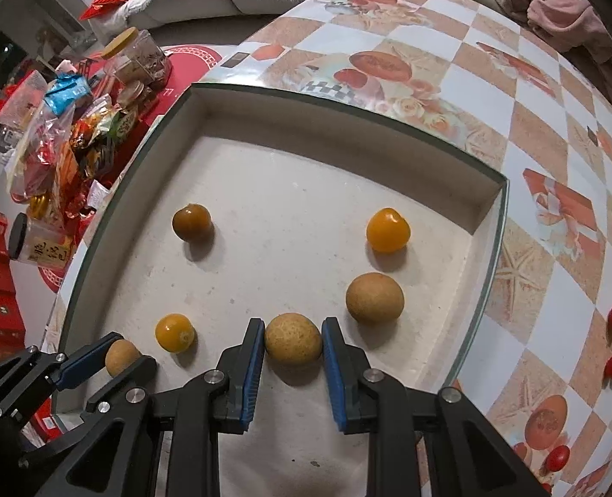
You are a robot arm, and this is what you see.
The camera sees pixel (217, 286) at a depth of 14.0 cm.
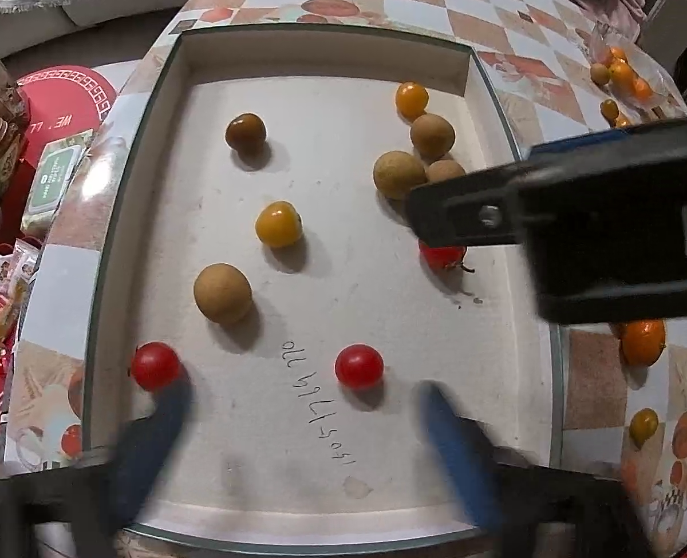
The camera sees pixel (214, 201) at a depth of 17.5 cm.
